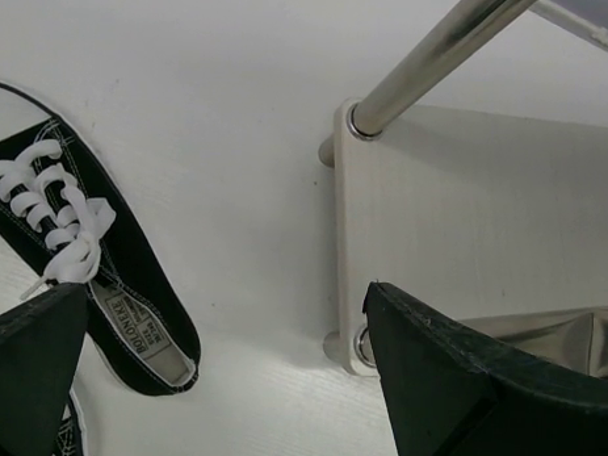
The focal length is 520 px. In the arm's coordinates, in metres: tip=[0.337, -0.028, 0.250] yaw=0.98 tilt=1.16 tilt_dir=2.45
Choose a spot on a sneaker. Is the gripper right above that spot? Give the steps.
Sneaker: at (36, 182)
Spot straight below the gripper: (170, 336)
Offset right in the picture ≈ -0.087 m
Offset up in the picture ≈ 0.094 m
Picture right, in the arm's axes = (cos(yaw), sin(yaw)) = (cos(0.98), sin(0.98)) = (0.557, 0.830)
Picture up, in the arm's axes = (-sin(yaw), cos(yaw)) = (-0.830, 0.557)
Move = offset right × picture right + offset up × picture up = -0.087 × (0.557, 0.830) + 0.094 × (-0.830, 0.557) = (-0.126, -0.020) m
New position = tip + move = (0.337, -0.028) + (-0.126, -0.020) = (0.211, -0.048) m
Distance to move = √((-0.126)² + (-0.020)²) = 0.128 m
Lined up (within 0.02 m)? 0.128 ≥ 0.02, so no
